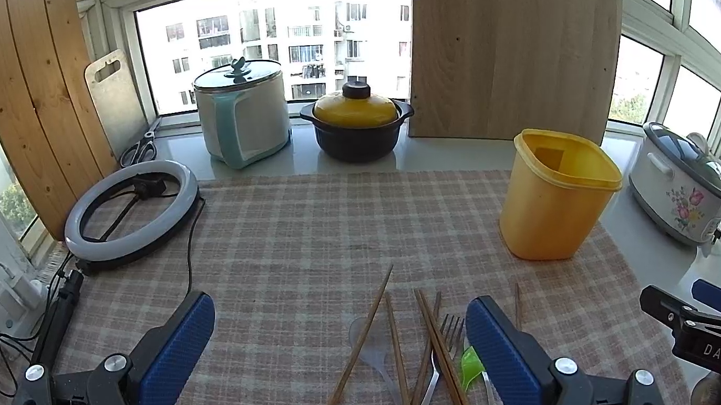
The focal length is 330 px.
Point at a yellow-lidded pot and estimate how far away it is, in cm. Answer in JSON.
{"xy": [351, 108], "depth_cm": 51.9}
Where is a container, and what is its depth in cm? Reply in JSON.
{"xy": [565, 179], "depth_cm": 27.9}
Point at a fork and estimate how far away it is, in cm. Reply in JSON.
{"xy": [451, 331], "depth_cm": 31.0}
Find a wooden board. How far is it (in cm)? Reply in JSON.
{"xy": [515, 42], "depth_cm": 52.0}
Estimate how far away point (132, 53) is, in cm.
57.3
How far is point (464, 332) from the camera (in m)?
0.307
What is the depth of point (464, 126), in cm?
62.3
